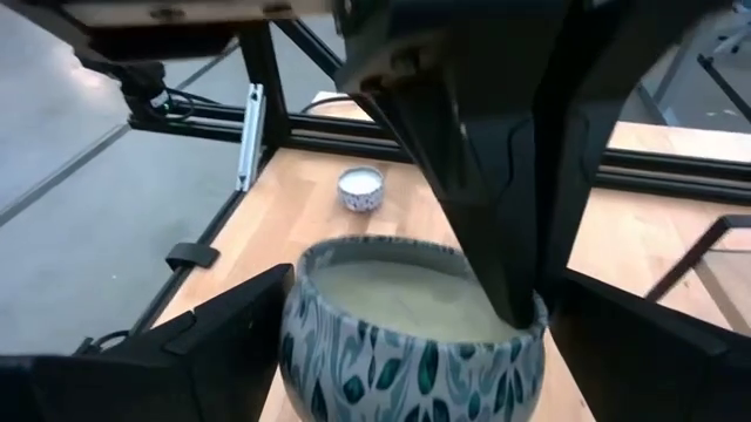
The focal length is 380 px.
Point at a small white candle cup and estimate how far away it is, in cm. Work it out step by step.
Location: (360, 181)
Edge pixels: (338, 189), (383, 189)
Apparent size = 383 − 338 = 45 px
Actual size ≈ 5.7 cm
Depth = focal length × actual size / apparent size = 380 × 5.7 / 45 = 48.1 cm
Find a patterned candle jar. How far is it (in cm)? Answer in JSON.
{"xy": [387, 361], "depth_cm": 6.7}
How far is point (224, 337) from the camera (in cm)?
6.9
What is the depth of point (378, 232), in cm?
47.5
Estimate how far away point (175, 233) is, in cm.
170.5
